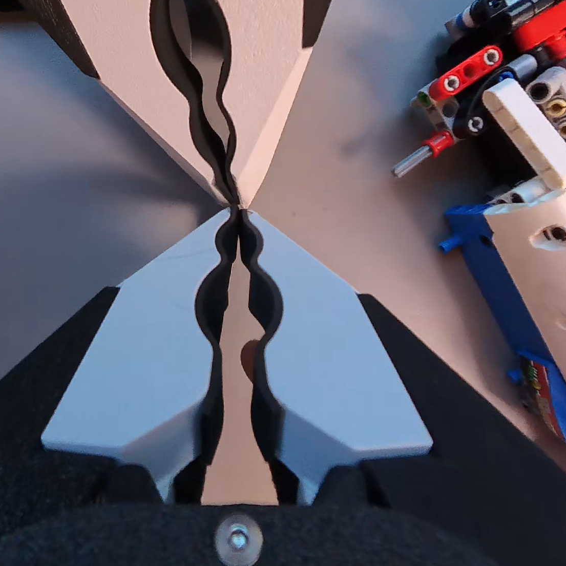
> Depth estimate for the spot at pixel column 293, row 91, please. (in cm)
11.3cm
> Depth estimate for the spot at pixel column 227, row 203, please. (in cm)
15.1cm
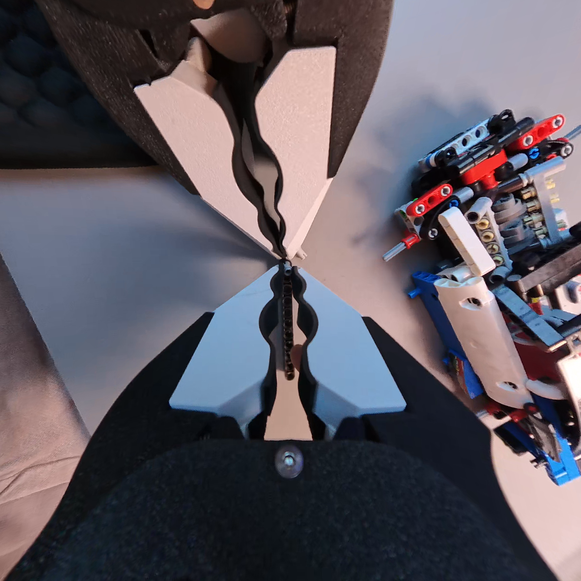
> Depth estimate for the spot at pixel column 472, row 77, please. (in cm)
14.3cm
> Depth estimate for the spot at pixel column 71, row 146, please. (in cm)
12.2cm
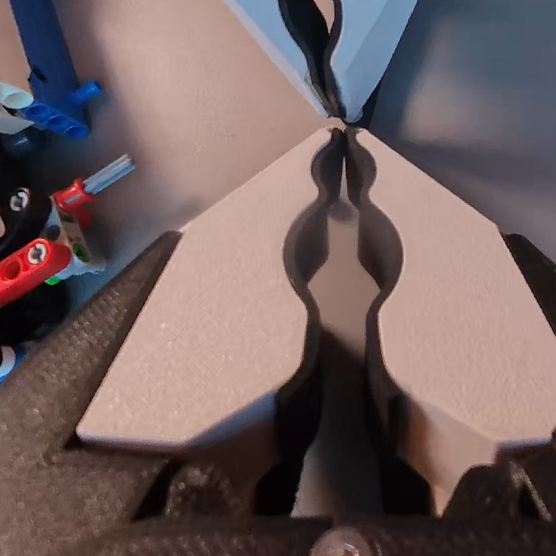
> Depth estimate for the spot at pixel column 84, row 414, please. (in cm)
7.4cm
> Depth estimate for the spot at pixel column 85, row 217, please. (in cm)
17.3cm
